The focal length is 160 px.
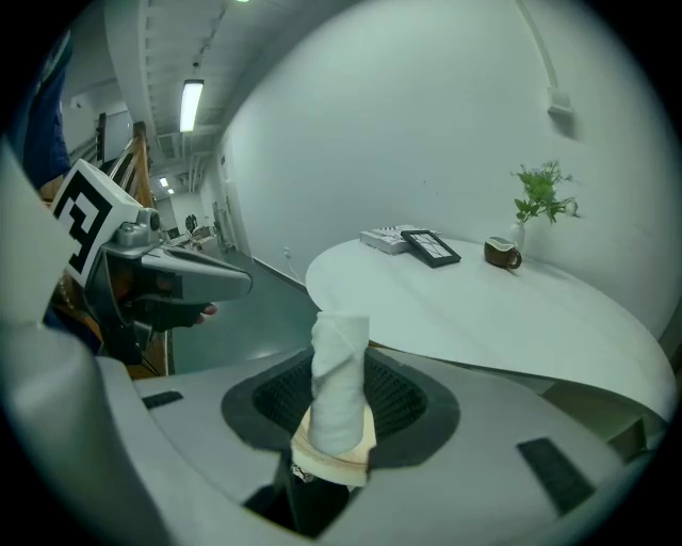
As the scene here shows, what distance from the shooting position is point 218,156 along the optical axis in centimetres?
224.7

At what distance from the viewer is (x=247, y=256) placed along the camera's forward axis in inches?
108.53

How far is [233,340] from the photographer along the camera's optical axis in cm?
111.3

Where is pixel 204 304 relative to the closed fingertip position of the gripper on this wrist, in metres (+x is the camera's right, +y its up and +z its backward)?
(-0.120, 0.022, -0.016)

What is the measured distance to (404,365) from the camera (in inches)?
2.92

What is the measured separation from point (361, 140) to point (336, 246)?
57.9 centimetres

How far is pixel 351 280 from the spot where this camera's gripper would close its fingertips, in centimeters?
24.3

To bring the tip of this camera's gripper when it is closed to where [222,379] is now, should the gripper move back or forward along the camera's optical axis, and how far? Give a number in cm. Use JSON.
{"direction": "back", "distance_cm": 5.1}

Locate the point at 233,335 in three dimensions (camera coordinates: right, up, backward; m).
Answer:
(-0.896, -0.540, -1.164)

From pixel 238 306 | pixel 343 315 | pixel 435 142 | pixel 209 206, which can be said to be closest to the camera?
pixel 343 315

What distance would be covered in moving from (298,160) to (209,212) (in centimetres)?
409.1

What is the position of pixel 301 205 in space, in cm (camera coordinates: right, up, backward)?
(-29.7, 50.0, -115.1)

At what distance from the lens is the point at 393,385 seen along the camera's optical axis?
0.07 meters

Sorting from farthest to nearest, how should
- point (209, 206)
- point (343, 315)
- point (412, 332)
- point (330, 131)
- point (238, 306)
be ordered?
1. point (209, 206)
2. point (238, 306)
3. point (330, 131)
4. point (412, 332)
5. point (343, 315)

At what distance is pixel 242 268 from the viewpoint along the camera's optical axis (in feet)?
7.79

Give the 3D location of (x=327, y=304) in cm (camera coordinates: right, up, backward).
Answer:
(-2.2, -5.8, -28.0)

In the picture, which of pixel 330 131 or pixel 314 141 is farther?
pixel 314 141

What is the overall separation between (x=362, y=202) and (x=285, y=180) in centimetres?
77.5

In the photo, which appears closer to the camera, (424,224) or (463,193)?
(463,193)

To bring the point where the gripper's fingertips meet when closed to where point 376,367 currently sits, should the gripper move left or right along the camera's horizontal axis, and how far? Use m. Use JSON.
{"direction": "right", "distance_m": 0.028}

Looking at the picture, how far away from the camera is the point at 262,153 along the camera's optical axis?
125.7cm

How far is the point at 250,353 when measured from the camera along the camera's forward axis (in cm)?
101.9

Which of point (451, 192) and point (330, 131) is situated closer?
point (451, 192)

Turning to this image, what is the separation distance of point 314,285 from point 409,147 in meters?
0.67

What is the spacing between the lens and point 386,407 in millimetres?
71

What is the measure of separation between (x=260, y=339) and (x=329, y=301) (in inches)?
45.07

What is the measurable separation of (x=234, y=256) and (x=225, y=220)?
97.2 centimetres
